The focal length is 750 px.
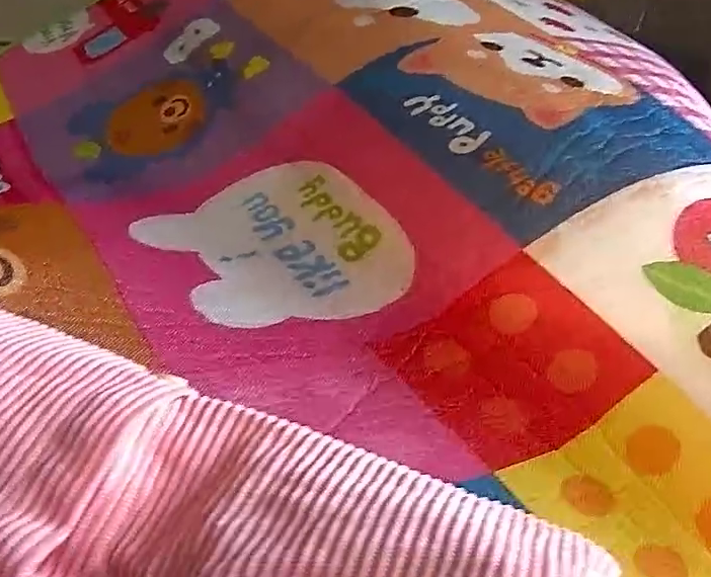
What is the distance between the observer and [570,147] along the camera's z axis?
1.375 ft

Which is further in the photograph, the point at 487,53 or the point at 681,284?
the point at 487,53

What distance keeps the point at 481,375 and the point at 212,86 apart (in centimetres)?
31.9

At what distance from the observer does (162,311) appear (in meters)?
0.35

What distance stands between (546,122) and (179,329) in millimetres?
247

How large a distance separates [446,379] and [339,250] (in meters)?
0.11

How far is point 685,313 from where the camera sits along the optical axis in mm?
327

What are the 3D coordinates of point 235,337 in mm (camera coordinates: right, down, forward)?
(-55, 22, 341)

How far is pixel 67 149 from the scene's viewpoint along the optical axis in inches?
20.65

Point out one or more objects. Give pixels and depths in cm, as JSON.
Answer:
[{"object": "garment", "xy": [235, 547], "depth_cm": 16.0}]

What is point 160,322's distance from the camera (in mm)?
338

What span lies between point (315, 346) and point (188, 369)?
0.213ft

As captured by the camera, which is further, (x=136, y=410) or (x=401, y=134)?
(x=401, y=134)

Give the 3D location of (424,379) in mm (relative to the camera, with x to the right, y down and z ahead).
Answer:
(31, 40, 336)

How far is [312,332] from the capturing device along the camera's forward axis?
357 millimetres

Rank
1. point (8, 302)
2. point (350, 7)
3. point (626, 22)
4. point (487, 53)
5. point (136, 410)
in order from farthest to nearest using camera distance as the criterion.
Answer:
point (626, 22) > point (350, 7) > point (487, 53) > point (8, 302) > point (136, 410)

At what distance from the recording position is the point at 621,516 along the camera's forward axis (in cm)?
27.1

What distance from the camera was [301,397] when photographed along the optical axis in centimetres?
30.9
